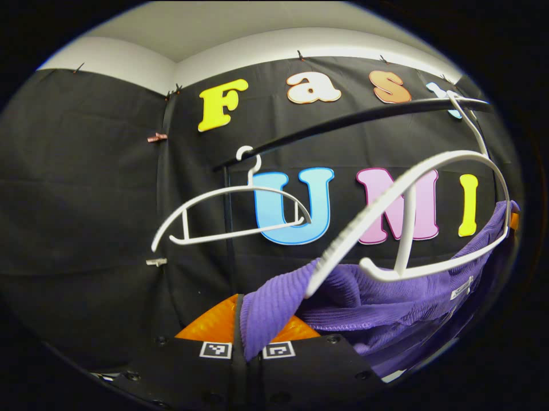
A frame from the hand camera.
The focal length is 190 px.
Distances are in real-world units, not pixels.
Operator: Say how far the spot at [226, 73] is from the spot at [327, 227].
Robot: 41.1 in.
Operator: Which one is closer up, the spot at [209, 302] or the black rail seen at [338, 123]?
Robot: The black rail seen at [338, 123].
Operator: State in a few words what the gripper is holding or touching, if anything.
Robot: A purple ribbed garment
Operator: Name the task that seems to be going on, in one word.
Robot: Hanging
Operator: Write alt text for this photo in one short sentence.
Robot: A fisheye view of a gripper with purple fabric near white hangers on a black rail, with colorful letters on a dark backdrop.
